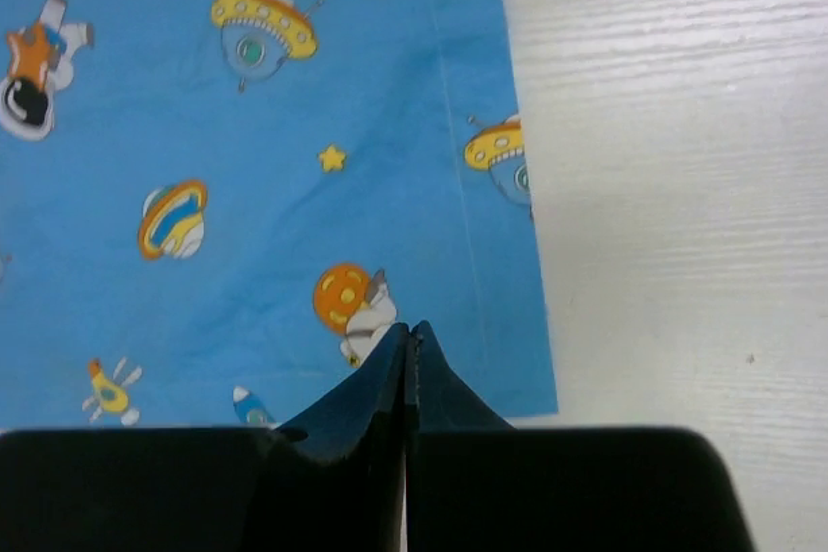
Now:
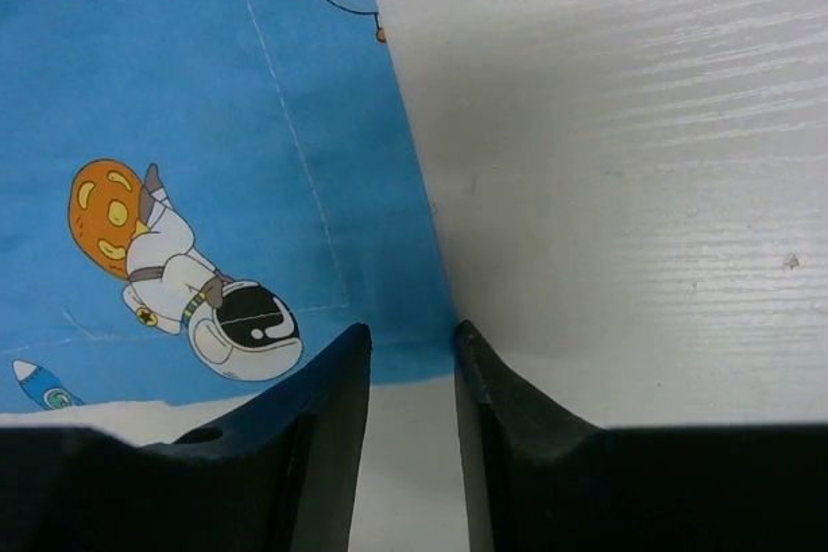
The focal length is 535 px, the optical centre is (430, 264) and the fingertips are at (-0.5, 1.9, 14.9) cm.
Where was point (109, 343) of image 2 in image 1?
[314, 378]
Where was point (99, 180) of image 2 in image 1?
[339, 275]
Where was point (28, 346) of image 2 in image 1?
[250, 377]
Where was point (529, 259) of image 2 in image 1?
[599, 347]
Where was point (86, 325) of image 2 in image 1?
[305, 365]
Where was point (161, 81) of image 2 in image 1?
[399, 225]
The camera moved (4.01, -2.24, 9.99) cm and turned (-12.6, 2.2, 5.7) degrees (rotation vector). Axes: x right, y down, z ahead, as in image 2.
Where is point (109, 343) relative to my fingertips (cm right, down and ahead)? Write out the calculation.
In image 1: (314, 378)
Lens distortion: small
Corrected for the turn = (314, 378) rotated by (12.6, -2.2, -5.7) degrees = (301, 271)
Disparity in x = 301 − 109 = 192 px
Pixels from centre = 301 − 430 = -129 px
Depth = (focal length × move right − pixels from centre × move ahead) ÷ disparity = (535 × 4.01 − (-129) × 9.99) ÷ 192 = (2145.35 − (-1288.71)) ÷ 192 = 3434.06 ÷ 192 = 17.9 cm
Right of the camera ≈ -10.9 cm
Down from the camera ≈ 2.7 cm
From the fingertips = (right, down, depth) − fingertips = (-10.9, 2.7, 17.9) − (-0.5, 1.9, 14.9) = (-10.4, 0.8, 3.0) cm
Would the fingertips close on that exact spot? no
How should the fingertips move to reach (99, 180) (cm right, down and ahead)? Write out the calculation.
In image 1: (339, 275)
Lens distortion: small
Corrected for the turn = (339, 275) rotated by (12.6, -2.2, -5.7) degrees = (311, 166)
Disparity in x = 311 − 99 = 212 px
Pixels from centre = 311 − 430 = -119 px
Depth = (focal length × move right − pixels from centre × move ahead) ÷ disparity = (535 × 4.01 − (-119) × 9.99) ÷ 212 = (2145.35 − (-1188.81)) ÷ 212 = 3334.16 ÷ 212 = 15.7 cm
Right of the camera = (x − centre x) × depth ÷ focal length = (99 − 430) × 15.7 ÷ 535 = -9.7 cm
Down from the camera = (y − centre y) × depth ÷ focal length = (180 − 264) × 15.7 ÷ 535 = -2.5 cm
From the fingertips = (right, down, depth) − fingertips = (-9.7, -2.5, 15.7) − (-0.5, 1.9, 14.9) = (-9.2, -4.4, 0.8) cm
Would the fingertips close on that exact spot? no
